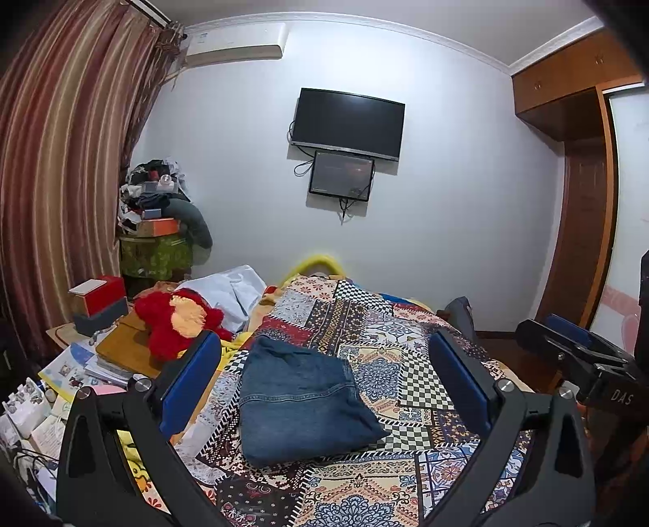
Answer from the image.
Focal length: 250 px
What's the spatial distance between the spot at 301,82 and the spot at 377,349, in meters? Tell me briefly.

It's about 1.82 m.

What's the spatial distance between the spot at 268,268 and the spot at 452,167, in meters? Tell me briefly.

It's about 1.59 m.

What's the spatial distance between the spot at 474,394 and the spot at 319,327, in meters? Tell me briefly.

It's about 0.74 m.

The spot at 474,394 is how far from the camera, in meters? Tell me briefly.

Depth: 0.09 m.

what depth is the spot at 319,327 at
Report lengths in meters. Tell me briefly.

The depth is 0.80 m.

